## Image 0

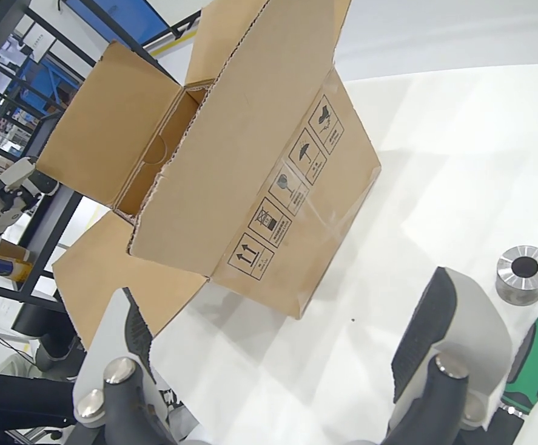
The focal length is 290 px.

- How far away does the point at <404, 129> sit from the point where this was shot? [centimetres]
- Around 40.7 centimetres.
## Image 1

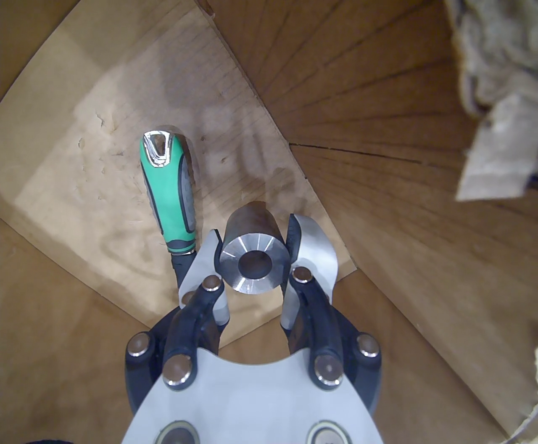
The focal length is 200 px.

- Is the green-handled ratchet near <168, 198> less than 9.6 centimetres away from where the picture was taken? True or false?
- False.
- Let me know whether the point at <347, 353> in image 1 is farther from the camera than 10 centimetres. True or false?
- False.
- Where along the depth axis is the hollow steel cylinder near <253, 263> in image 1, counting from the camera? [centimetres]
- It's roughly 10.3 centimetres from the lens.
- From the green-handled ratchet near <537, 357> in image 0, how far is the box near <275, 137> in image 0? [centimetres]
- Straight line: 27.1 centimetres.
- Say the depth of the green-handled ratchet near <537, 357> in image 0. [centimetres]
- Roughly 19.8 centimetres.
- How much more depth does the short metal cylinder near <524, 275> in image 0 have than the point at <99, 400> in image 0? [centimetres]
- About 13.7 centimetres further away.
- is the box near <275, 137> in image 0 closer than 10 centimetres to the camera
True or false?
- False.
